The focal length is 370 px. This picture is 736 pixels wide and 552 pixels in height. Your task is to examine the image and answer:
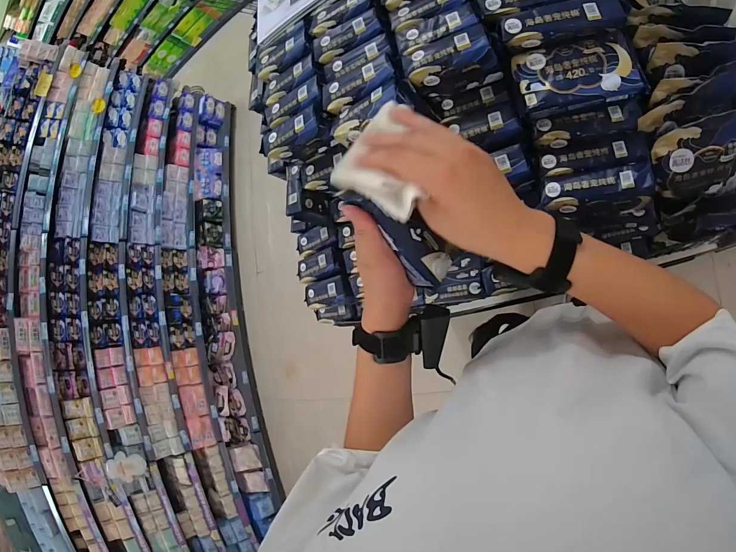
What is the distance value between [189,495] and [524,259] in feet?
8.163

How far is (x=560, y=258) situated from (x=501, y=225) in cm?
5.6

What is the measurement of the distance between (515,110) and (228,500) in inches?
106.76

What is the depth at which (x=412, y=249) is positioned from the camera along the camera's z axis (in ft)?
1.117

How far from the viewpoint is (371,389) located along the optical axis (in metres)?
0.395

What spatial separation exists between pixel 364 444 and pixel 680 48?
2.277 ft

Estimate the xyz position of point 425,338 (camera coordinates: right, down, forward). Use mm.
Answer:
(61, 67, 393)

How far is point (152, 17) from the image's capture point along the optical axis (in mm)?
3277

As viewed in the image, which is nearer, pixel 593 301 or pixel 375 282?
pixel 593 301

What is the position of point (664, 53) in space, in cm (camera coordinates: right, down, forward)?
(39.2, -31.2, 31.4)

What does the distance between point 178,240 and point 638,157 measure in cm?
252.5

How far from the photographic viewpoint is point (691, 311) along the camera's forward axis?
0.238m

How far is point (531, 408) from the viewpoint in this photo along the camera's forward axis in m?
0.234

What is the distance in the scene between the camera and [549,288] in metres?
0.279

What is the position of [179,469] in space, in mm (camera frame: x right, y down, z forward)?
(-1248, 1208, 1895)

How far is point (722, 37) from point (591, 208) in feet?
1.303

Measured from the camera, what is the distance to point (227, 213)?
2628 millimetres

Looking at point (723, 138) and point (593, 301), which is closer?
point (593, 301)

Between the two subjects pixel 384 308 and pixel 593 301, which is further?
pixel 384 308

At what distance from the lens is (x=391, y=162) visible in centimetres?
28.7

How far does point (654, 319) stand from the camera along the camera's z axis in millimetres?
254
